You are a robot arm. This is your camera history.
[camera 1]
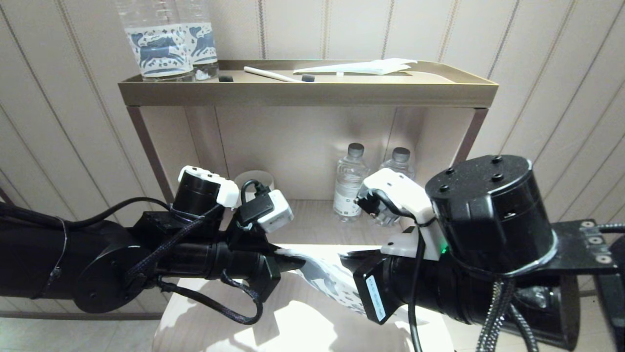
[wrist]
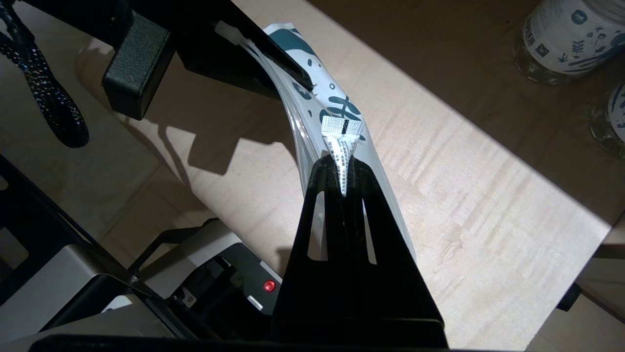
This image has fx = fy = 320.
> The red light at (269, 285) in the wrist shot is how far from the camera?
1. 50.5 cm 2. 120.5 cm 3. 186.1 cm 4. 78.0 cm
4
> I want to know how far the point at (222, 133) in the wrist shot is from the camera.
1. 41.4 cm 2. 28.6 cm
2
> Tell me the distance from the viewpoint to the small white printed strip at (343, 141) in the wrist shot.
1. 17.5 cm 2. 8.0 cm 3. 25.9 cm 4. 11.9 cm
4
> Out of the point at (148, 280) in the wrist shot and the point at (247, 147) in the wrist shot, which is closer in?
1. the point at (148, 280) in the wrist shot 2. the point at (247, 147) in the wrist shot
2
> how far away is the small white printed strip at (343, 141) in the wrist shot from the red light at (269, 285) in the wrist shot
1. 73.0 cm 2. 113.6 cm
1
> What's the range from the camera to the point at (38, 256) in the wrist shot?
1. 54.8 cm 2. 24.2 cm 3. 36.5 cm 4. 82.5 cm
3
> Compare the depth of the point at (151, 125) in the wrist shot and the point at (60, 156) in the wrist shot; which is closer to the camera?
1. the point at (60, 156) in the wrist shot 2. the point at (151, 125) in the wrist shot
2
